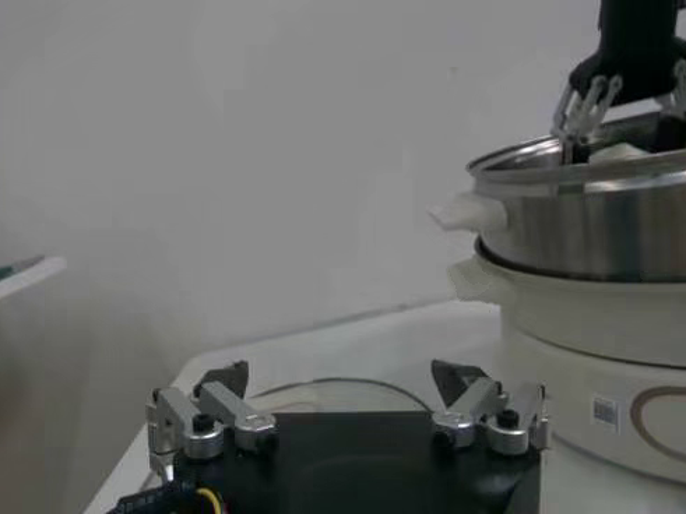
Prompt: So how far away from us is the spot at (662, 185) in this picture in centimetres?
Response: about 25.2 cm

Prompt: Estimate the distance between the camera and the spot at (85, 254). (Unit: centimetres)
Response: about 69.9 cm

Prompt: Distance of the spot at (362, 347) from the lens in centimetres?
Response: about 61.7 cm

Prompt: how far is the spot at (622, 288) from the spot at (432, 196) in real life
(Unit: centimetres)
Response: about 41.3 cm

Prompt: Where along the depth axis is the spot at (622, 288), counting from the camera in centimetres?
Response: about 27.9 cm

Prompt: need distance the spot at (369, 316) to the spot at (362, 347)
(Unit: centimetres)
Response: about 10.5 cm

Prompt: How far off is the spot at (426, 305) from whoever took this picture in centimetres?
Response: about 71.2 cm

